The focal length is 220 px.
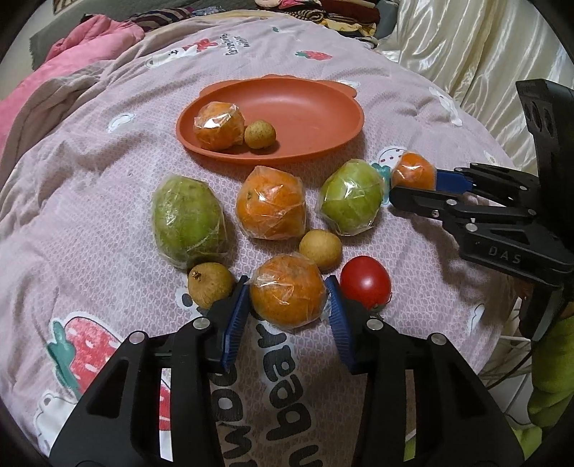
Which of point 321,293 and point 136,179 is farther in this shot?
point 136,179

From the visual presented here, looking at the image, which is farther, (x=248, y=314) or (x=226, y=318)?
(x=248, y=314)

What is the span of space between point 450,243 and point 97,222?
10.15 inches

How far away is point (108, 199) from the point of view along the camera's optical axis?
0.414 ft

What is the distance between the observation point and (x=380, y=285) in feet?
0.349

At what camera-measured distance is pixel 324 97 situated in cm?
18.6

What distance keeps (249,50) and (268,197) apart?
1.157ft

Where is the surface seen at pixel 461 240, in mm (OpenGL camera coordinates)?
(93, -6, -90)

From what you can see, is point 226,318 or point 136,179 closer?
point 226,318

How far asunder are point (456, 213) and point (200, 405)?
0.473 ft

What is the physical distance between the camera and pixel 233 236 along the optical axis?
0.130m

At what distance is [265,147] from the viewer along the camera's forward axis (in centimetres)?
16.5

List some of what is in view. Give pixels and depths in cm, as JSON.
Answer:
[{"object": "plate", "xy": [323, 111], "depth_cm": 18.4}, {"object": "longan", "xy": [210, 284], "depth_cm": 10.2}, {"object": "tomato", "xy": [365, 282], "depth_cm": 10.8}]

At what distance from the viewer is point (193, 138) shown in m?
0.156

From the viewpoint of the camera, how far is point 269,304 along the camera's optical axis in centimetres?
9.7

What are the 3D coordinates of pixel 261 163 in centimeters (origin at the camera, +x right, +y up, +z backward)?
(-1.6, 4.2, -13.4)

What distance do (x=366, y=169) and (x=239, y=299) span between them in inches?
4.16

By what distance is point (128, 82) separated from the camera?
0.218 metres
